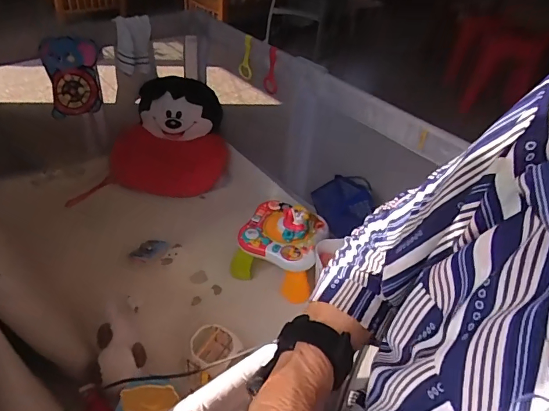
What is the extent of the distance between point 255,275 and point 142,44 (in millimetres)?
999

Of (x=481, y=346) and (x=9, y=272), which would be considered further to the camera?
(x=9, y=272)

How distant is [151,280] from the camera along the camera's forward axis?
4.698ft

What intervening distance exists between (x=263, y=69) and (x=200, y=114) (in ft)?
1.22

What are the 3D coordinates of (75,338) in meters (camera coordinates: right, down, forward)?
(-0.556, 0.371, 1.130)

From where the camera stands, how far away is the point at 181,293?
4.743 ft

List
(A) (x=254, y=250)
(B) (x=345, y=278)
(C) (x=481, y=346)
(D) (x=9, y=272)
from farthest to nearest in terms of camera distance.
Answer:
1. (A) (x=254, y=250)
2. (D) (x=9, y=272)
3. (B) (x=345, y=278)
4. (C) (x=481, y=346)

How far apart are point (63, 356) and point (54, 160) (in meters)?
1.28

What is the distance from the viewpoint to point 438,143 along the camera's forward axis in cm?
109.7

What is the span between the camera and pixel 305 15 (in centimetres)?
206.9

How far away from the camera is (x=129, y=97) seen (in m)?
2.00

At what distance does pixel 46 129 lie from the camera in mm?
1960

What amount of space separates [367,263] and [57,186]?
1.73 metres

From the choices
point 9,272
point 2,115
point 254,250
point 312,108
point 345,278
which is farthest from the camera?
point 2,115

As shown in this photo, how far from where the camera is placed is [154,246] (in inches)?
60.73

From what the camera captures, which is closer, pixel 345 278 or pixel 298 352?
pixel 298 352

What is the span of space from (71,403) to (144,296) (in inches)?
15.15

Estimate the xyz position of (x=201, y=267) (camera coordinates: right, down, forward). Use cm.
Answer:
(-27.4, 23.1, 153.1)

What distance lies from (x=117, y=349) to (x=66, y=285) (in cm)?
27.1

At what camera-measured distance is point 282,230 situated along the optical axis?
1.41 meters

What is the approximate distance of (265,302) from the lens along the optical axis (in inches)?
59.07

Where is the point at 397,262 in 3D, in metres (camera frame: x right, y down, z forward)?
(0.086, 0.040, 0.304)

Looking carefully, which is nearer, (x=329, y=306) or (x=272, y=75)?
(x=329, y=306)
